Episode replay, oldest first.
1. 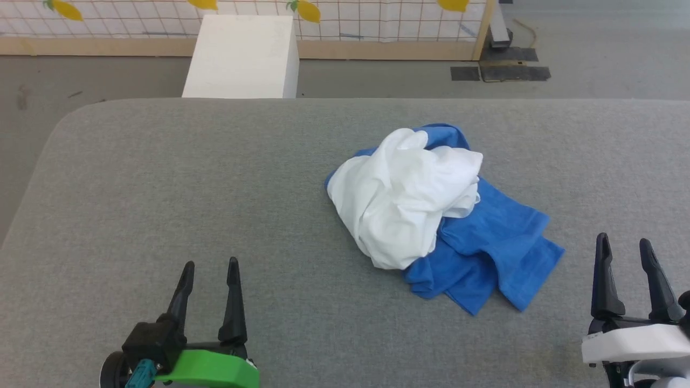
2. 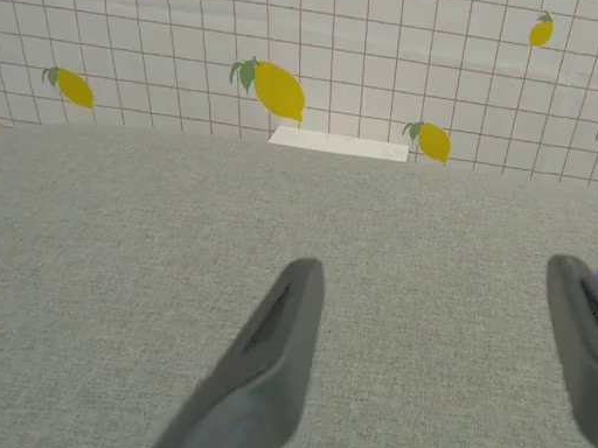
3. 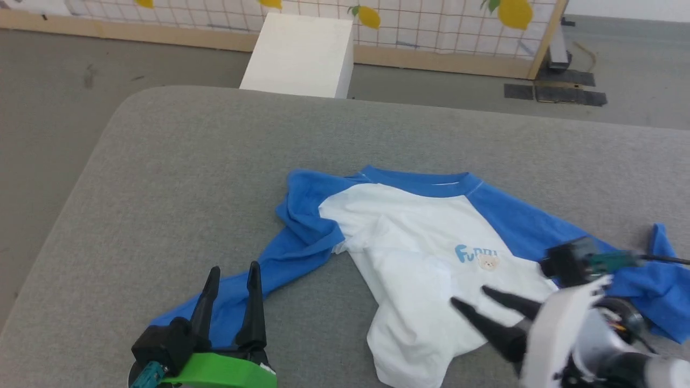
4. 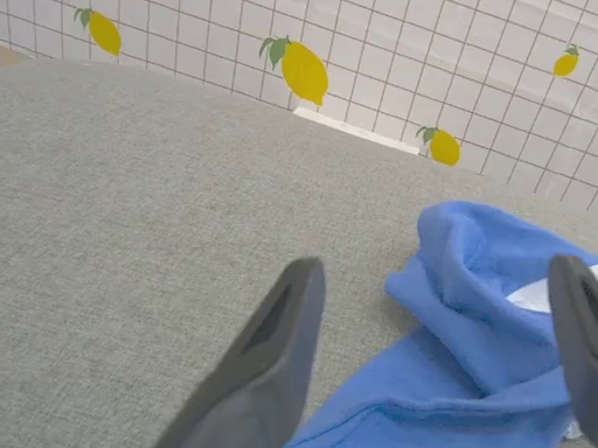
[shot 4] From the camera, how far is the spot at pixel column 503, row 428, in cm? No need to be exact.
~20 cm

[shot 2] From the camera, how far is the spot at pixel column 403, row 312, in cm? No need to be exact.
~26 cm

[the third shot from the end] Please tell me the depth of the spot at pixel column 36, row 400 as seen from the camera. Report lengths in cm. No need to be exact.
~24 cm

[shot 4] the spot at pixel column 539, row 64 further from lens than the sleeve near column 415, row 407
yes

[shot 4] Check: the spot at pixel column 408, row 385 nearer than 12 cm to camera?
no

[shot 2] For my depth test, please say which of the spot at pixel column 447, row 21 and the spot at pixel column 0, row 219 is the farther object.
the spot at pixel column 447, row 21

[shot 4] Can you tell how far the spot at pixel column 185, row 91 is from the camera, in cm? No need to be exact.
~46 cm

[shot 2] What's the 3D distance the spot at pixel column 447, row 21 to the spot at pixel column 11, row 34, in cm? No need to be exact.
~68 cm

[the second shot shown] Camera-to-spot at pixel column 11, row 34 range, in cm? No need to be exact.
~99 cm

